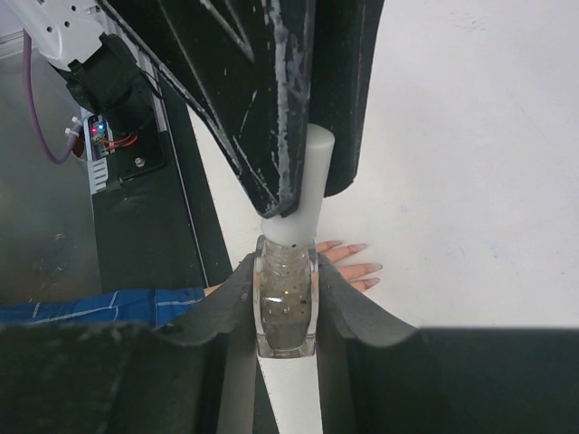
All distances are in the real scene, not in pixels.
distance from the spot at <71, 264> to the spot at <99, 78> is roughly twenty-four centimetres
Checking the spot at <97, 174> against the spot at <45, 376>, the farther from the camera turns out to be the spot at <97, 174>.
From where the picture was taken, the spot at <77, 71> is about forty centimetres away.
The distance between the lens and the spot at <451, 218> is forty-four centimetres.
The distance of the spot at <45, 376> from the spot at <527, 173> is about fifty-three centimetres.
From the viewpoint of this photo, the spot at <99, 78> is forty-two centimetres away.
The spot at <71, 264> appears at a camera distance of forty-six centimetres.
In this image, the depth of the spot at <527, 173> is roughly forty-five centimetres.
